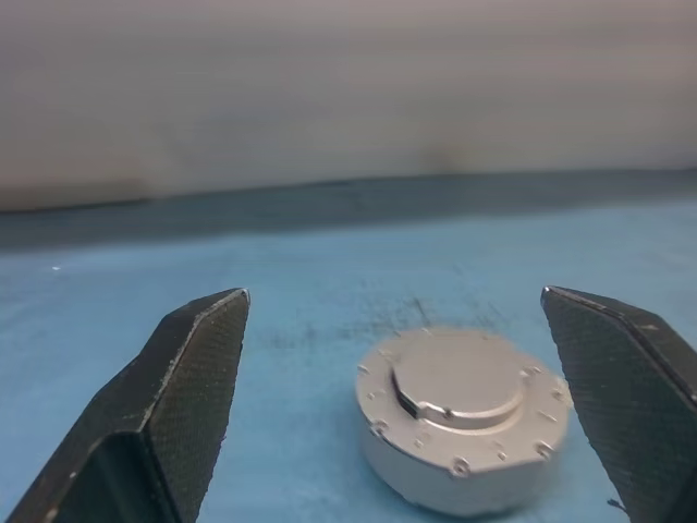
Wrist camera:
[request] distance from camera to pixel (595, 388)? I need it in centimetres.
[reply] 8.2 cm
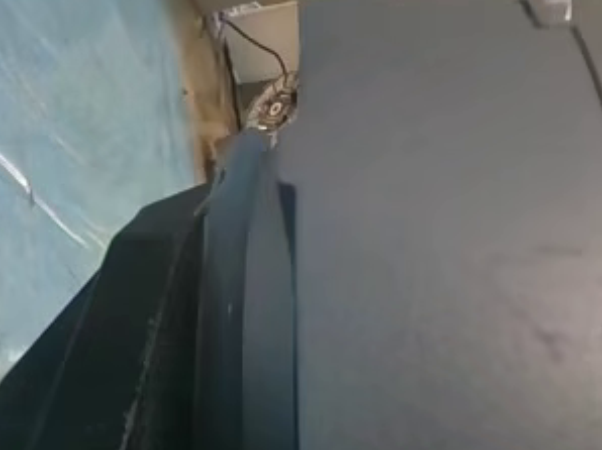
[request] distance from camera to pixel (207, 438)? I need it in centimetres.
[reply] 7.4 cm
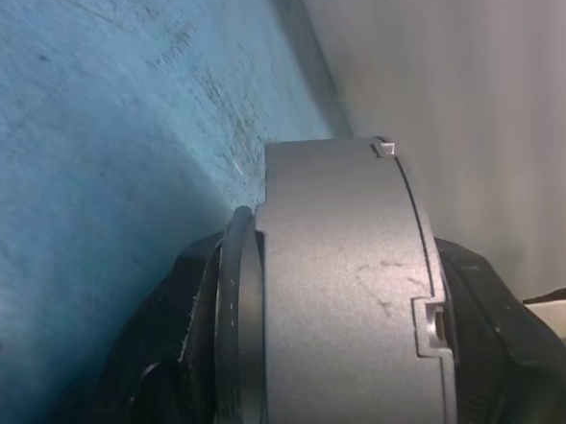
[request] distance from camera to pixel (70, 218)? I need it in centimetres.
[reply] 7.9 cm
